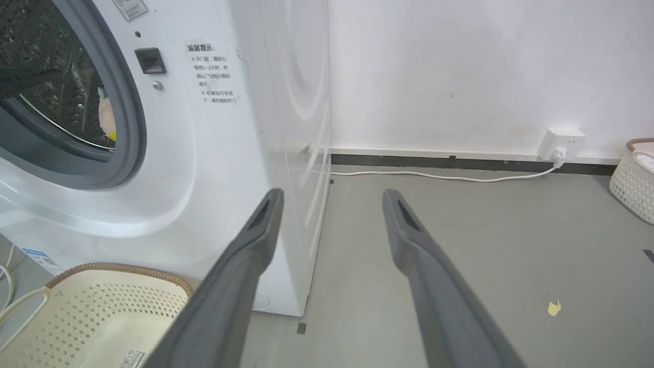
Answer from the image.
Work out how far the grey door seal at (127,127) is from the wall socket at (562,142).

About 1009 millimeters

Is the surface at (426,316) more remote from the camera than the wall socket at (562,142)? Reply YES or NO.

NO

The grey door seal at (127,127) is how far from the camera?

About 266 millimeters

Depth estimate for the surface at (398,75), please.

About 672 millimeters

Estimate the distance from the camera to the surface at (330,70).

About 689 millimeters

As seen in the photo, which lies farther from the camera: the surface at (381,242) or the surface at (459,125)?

The surface at (459,125)

